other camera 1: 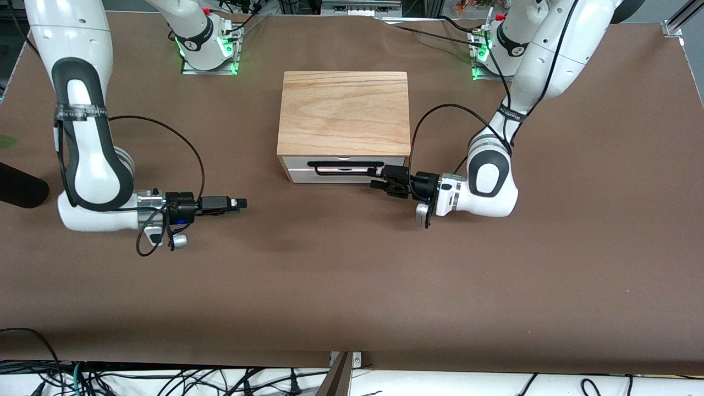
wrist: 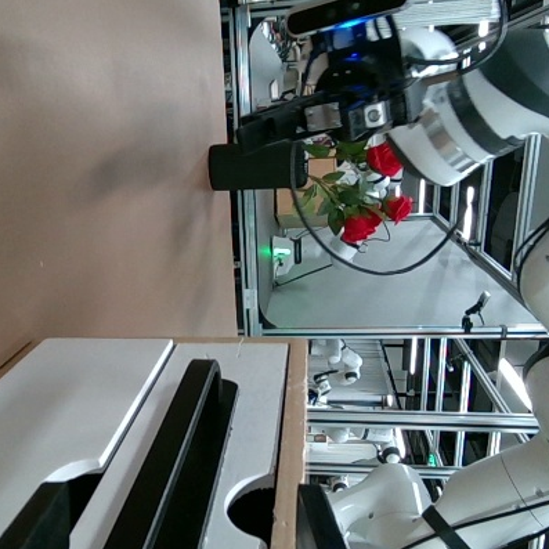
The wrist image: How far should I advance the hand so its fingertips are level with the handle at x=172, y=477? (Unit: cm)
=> 5.2
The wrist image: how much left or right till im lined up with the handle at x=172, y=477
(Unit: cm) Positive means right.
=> -0.8
